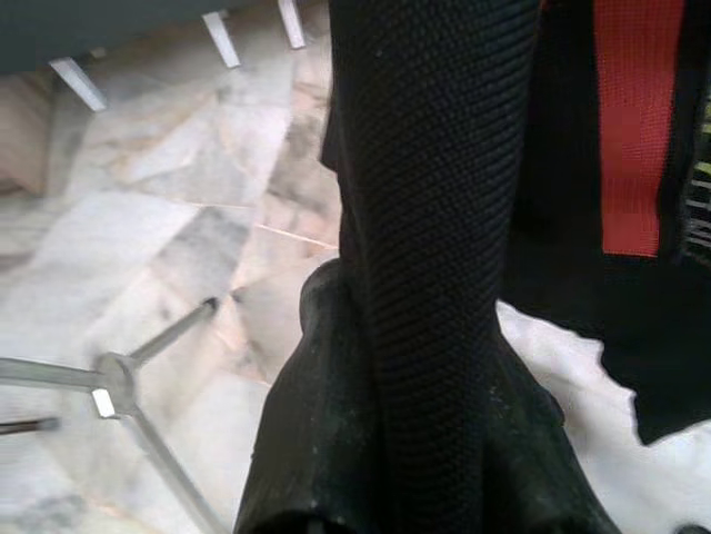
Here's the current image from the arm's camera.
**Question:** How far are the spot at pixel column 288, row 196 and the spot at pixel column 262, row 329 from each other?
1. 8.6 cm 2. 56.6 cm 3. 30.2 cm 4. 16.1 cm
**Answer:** 3. 30.2 cm

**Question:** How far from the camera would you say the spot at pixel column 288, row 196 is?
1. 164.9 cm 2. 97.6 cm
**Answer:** 2. 97.6 cm

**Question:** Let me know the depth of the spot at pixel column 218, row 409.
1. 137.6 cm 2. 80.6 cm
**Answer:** 2. 80.6 cm

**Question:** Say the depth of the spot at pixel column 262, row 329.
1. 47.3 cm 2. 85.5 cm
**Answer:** 2. 85.5 cm

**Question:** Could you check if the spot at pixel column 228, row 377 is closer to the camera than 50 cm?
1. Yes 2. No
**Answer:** 2. No

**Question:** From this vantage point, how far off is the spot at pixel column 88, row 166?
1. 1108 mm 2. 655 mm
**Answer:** 1. 1108 mm

